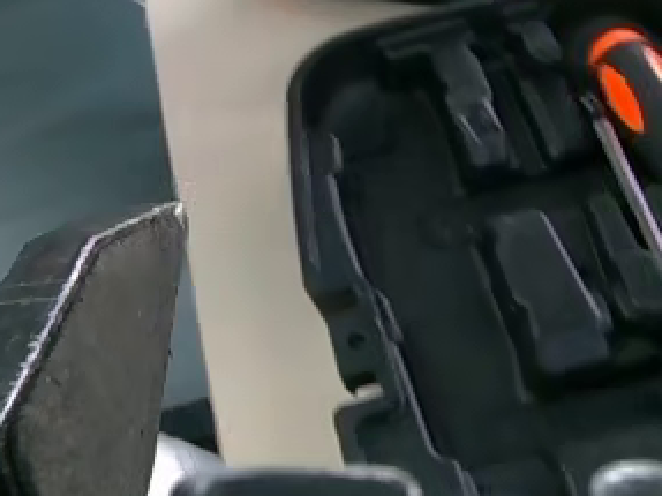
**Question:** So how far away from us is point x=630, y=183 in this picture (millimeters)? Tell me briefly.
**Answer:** About 264 millimetres from the camera.

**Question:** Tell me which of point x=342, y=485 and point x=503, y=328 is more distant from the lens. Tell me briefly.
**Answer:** Point x=503, y=328 is more distant.

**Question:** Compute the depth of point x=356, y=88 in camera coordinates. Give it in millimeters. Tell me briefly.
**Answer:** Its depth is about 305 millimetres.

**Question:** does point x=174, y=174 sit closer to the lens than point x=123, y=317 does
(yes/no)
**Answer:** no

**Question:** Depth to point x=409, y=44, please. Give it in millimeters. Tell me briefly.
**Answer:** Estimated at 302 millimetres.

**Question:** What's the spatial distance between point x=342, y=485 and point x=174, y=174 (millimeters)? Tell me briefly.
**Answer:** About 260 millimetres apart.

